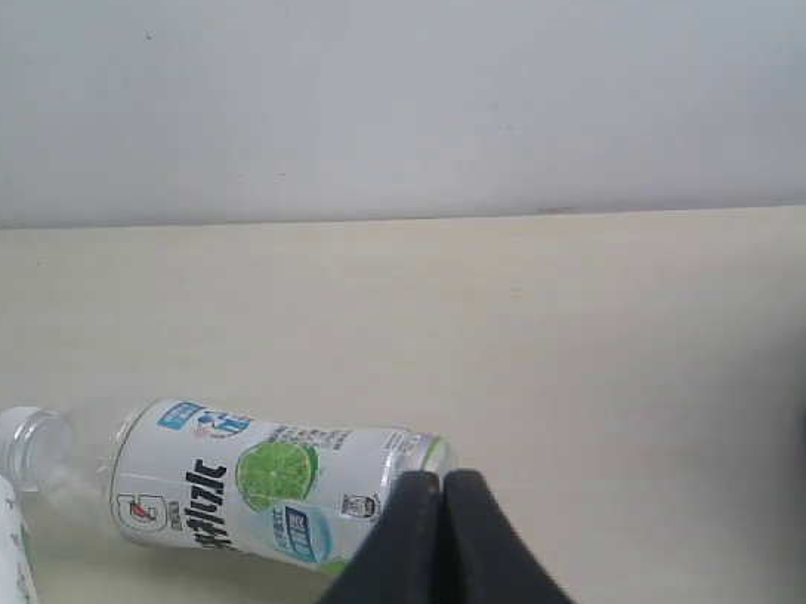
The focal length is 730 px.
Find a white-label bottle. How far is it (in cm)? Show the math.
Location: (164, 474)
Edge pixels: (207, 547), (224, 412)
Span in the image = √((224 − 207)² + (547 − 412)²) = 136 px
Physical span ≈ 5.8 cm
Distance = focal length × physical span / span in the image = 730 × 5.8 / 136 = 31.1 cm
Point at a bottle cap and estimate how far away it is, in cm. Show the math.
Location: (11, 424)
Edge pixels: (8, 479), (13, 408)
Span in the image = √((13 − 8)² + (479 − 408)²) = 71 px
Physical span ≈ 3.5 cm
Distance = focal length × physical span / span in the image = 730 × 3.5 / 71 = 36.0 cm
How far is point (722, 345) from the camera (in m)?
0.49
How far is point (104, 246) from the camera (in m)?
0.63
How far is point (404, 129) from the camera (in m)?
0.64
